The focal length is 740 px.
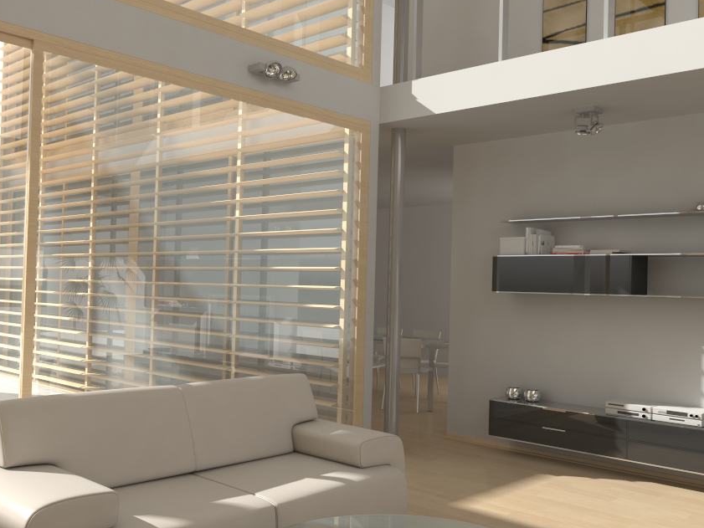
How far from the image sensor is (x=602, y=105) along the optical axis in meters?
5.24

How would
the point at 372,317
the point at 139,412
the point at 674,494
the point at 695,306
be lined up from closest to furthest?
1. the point at 139,412
2. the point at 674,494
3. the point at 695,306
4. the point at 372,317

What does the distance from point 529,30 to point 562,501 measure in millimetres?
3910

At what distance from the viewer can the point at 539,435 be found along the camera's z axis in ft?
19.1

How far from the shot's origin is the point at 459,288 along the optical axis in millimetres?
6777

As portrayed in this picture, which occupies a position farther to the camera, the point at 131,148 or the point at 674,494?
the point at 674,494

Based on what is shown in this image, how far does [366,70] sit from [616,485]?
3664mm

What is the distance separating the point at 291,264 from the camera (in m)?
5.38

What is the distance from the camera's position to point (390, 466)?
3939 millimetres

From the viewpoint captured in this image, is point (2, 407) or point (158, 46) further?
point (158, 46)

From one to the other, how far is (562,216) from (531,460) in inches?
79.1

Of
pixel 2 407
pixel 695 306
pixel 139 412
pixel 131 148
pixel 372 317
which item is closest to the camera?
pixel 2 407

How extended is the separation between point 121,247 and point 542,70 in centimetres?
298

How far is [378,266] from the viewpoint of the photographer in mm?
12578

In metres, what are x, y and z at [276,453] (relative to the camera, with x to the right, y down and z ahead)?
(-0.41, 1.03, 4.04)

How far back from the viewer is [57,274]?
163 inches

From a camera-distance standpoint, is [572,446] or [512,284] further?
[512,284]

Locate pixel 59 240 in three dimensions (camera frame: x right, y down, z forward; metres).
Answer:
(-1.61, -0.13, 4.16)

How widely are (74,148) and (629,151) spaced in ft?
13.1

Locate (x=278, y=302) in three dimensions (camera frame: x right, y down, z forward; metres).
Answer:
(-0.52, 0.27, 5.29)

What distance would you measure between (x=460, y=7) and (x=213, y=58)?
296cm

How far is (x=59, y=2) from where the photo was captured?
13.7 ft

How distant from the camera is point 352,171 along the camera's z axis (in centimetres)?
583
